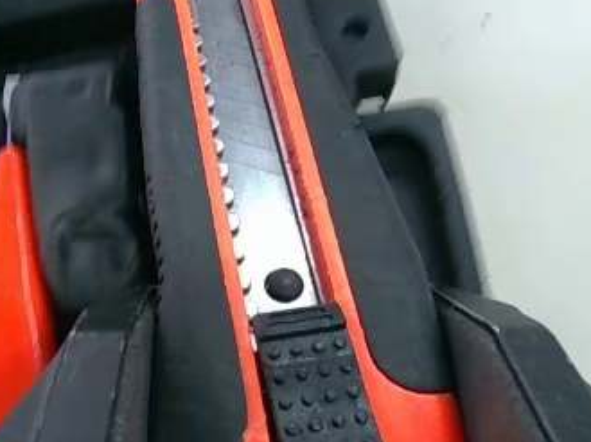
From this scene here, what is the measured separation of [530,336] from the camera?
0.276ft

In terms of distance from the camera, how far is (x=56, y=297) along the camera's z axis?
4.64 inches

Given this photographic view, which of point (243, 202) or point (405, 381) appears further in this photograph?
point (243, 202)

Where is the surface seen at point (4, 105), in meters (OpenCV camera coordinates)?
(-0.060, -0.024, 0.144)

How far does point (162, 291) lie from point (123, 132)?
1.63 inches

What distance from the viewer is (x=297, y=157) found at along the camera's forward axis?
11.6cm

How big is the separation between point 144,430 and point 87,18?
0.10 meters

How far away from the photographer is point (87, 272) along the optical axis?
116mm

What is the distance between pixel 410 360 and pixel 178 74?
0.07 m

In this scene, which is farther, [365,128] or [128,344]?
[365,128]

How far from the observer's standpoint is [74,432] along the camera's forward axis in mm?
68

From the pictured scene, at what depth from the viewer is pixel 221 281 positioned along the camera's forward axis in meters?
0.10

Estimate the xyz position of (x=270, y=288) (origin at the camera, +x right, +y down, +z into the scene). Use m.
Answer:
(-0.004, 0.010, 0.104)

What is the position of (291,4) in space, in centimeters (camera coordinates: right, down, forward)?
(-0.1, -4.1, 13.8)

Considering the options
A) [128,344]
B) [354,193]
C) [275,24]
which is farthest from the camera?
[275,24]

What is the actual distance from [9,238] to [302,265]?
0.06 meters

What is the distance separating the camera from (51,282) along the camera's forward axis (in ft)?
0.39

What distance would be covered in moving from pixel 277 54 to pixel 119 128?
0.03 m

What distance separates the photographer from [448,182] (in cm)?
11.3

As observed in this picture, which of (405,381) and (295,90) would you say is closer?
(405,381)

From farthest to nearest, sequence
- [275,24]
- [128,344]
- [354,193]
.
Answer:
[275,24] → [354,193] → [128,344]

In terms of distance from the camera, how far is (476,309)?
95mm
